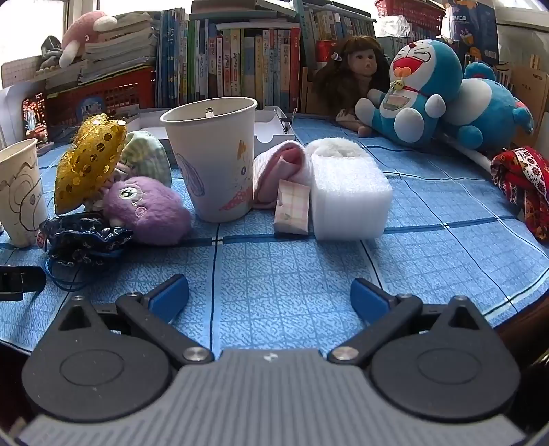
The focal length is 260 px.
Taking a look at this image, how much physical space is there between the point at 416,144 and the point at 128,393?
1.601 ft

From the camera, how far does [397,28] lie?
17.48 inches

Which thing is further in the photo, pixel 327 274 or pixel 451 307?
pixel 327 274

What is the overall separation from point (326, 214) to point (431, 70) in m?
0.381

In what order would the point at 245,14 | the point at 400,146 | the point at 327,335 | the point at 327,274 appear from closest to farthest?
the point at 327,335 < the point at 327,274 < the point at 400,146 < the point at 245,14

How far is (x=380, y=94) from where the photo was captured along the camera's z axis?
0.469 metres

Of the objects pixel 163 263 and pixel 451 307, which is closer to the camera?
pixel 451 307

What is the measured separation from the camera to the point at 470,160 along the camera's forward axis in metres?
0.396

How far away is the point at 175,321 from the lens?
12.8 centimetres

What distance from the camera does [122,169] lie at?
0.204m

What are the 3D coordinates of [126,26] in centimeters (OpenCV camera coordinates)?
(-36.3, -48.0, 41.7)

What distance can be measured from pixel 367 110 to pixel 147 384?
53.6 cm

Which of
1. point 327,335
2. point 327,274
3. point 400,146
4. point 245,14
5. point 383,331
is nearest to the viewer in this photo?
point 383,331

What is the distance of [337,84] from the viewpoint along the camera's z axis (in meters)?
0.494

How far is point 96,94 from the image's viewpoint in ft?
1.583

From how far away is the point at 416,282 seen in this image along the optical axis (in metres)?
0.156

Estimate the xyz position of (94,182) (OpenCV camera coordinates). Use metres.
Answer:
(-0.126, -0.027, 0.149)

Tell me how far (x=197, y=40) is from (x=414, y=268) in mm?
641

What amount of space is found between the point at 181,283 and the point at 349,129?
0.475 m

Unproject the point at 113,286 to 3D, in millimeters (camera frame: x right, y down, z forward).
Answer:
(-107, 45, 144)

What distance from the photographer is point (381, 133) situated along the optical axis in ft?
1.546

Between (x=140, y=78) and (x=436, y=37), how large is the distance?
2.751 ft
